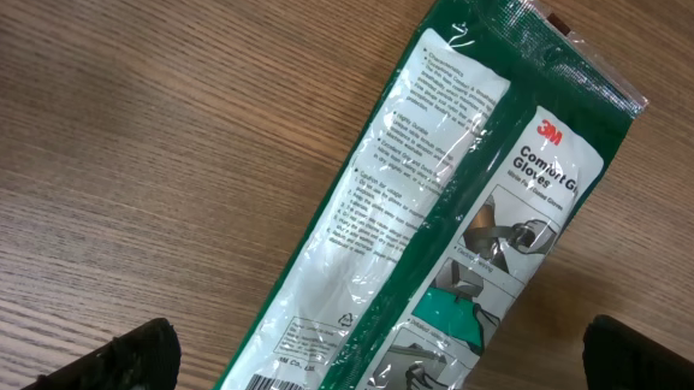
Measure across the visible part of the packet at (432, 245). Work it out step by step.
Real span ≈ 12.1 cm
Edges: (332, 184), (516, 297)
Span in pixels = √((516 − 332)² + (297 − 184)²) = 216 px
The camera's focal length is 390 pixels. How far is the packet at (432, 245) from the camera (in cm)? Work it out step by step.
Distance from the camera = focal length × real span ÷ span in pixels = 390 × 12.1 ÷ 216 = 21.8 cm
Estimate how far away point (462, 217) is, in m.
0.21
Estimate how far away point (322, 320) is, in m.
0.21
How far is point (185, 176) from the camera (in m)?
0.19
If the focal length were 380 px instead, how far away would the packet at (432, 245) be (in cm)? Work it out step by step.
Distance from the camera = focal length × real span ÷ span in pixels = 380 × 12.1 ÷ 216 = 21.3 cm
